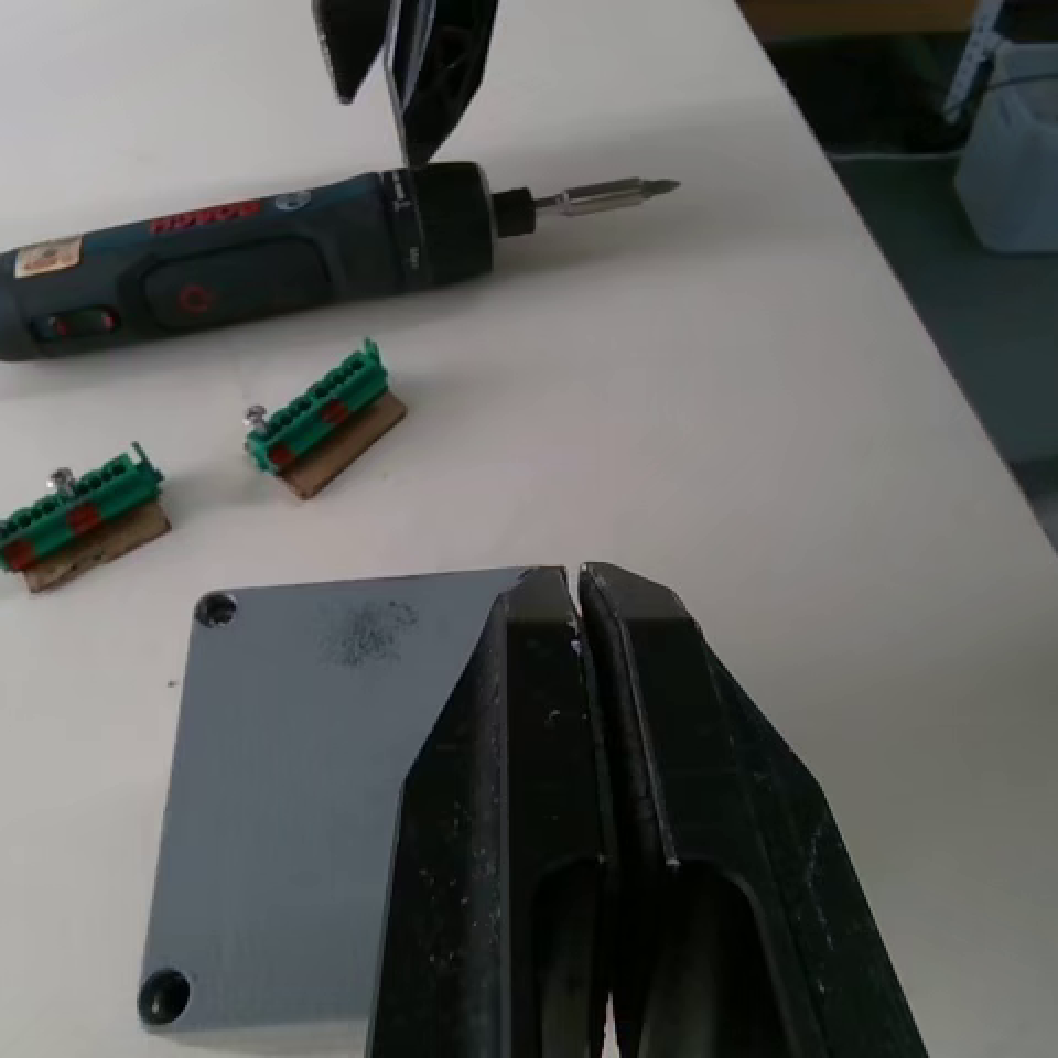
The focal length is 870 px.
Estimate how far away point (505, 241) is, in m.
0.308
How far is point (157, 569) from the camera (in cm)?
24.2
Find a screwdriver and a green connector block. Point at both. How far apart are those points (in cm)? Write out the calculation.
Screwdriver: at (397, 230), depth ~ 26.8 cm
Green connector block: at (353, 384), depth ~ 25.3 cm
Gap across the image ~ 5.1 cm
Depth gap = 26.8 - 25.3 = 1.5 cm
Distance = sqrt(gap across the image**2 + depth gap**2) = sqrt(5.1**2 + 1.5**2) = 5.3 cm
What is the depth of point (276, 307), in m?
0.283
